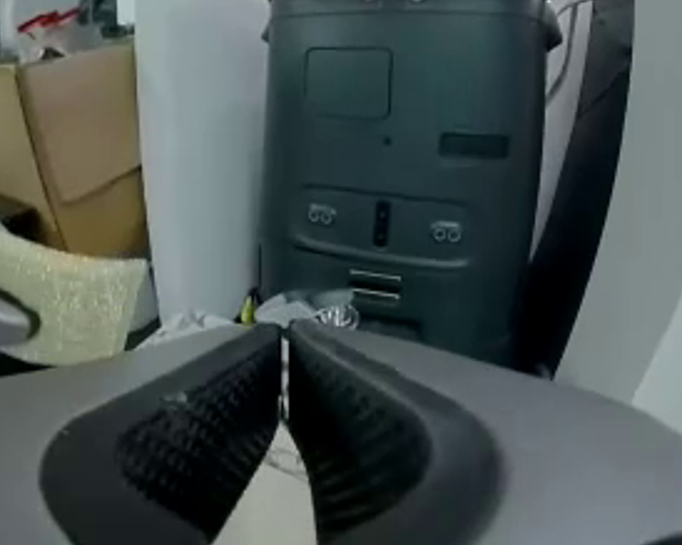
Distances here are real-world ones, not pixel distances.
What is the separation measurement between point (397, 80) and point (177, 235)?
1.872ft

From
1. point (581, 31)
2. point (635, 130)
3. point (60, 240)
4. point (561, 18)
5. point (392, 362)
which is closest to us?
point (392, 362)

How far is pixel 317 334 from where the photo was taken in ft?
0.359

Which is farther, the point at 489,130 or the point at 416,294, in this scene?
the point at 416,294

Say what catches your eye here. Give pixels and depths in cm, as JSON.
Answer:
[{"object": "dark bin", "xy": [406, 155], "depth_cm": 64.6}]

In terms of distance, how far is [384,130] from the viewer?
0.633m

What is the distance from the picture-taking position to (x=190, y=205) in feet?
2.670

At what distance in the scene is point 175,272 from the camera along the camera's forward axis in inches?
33.98

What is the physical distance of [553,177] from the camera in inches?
38.27

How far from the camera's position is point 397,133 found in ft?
2.068

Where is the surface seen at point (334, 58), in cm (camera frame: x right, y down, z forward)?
(-0.3, -37.1, 59.1)

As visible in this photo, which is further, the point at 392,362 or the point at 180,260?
the point at 180,260

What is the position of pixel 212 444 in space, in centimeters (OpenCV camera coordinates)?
(-2.9, 4.3, 9.0)

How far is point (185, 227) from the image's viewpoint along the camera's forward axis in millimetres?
820

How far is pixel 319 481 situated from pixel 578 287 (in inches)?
34.09

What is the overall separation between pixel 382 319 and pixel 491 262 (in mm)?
246

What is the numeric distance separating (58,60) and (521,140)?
84.4 centimetres

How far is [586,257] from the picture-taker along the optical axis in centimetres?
78.6
